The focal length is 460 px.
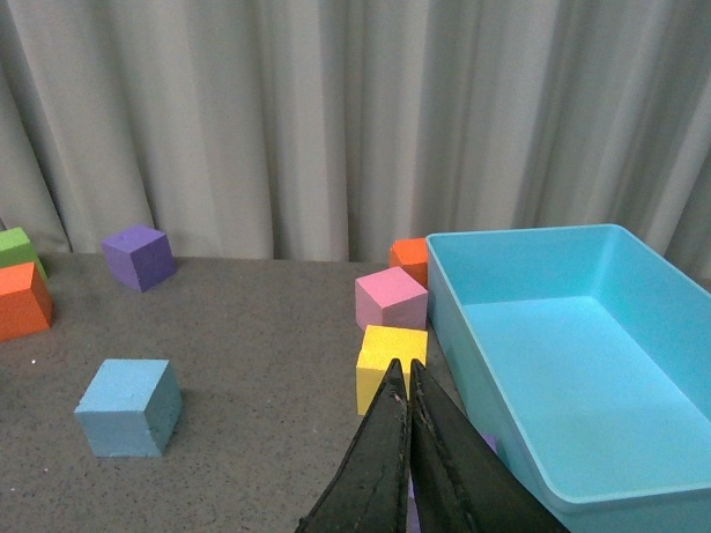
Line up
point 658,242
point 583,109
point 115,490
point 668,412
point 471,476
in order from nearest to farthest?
point 471,476 < point 115,490 < point 668,412 < point 583,109 < point 658,242

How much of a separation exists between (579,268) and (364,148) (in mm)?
325

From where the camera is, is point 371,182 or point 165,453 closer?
point 165,453

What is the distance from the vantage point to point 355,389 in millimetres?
462

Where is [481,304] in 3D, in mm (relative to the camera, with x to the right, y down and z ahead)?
(158, 48, 579)

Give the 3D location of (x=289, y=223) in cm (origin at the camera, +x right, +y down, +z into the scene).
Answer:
(-9.9, -6.5, 69.6)

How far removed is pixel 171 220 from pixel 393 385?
26.13 inches

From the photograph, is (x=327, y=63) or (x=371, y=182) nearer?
(x=327, y=63)

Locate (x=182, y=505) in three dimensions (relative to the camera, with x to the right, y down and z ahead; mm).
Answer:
(-136, 188, 359)

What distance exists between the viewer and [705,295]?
422 mm

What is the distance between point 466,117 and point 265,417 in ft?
1.54

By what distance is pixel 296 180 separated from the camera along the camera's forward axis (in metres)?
0.65

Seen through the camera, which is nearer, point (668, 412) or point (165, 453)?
point (165, 453)

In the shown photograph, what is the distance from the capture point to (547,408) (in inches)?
17.23

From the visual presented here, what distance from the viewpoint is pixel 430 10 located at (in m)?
0.52

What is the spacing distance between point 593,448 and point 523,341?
0.465ft

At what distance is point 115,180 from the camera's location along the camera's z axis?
61.8 centimetres

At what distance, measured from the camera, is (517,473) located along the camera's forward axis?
309 mm

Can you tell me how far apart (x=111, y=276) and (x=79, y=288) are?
0.140 ft

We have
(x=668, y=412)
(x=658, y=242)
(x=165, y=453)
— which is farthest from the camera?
(x=658, y=242)

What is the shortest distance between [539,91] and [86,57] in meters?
0.54

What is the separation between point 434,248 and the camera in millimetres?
534

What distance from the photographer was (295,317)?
564 mm
